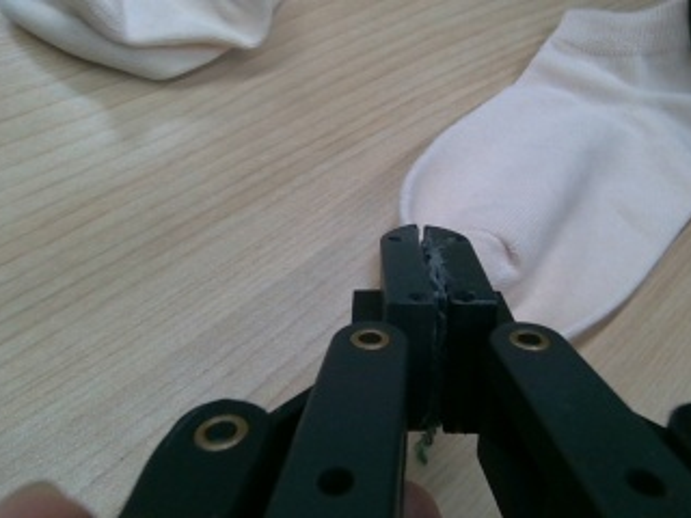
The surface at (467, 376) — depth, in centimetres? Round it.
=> Roughly 7 centimetres.
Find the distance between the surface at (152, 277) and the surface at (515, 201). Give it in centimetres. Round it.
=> Roughly 10 centimetres.
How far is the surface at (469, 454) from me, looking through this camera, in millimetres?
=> Roughly 106 millimetres.
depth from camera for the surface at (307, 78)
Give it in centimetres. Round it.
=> Roughly 17 centimetres.
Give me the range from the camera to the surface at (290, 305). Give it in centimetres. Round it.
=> Roughly 12 centimetres.
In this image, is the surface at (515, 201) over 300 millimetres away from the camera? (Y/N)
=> N.
